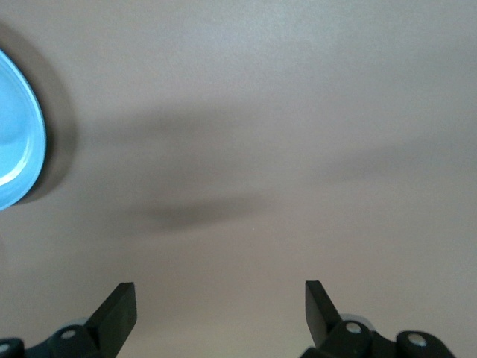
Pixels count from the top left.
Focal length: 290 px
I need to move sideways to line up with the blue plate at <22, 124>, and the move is 206 millimeters to the left.
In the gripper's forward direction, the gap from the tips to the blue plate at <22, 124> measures 137 millimeters.
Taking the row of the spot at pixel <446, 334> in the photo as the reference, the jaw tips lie above it.
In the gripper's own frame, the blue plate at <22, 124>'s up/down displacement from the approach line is 100 millimeters up.
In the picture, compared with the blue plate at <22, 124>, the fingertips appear lower.
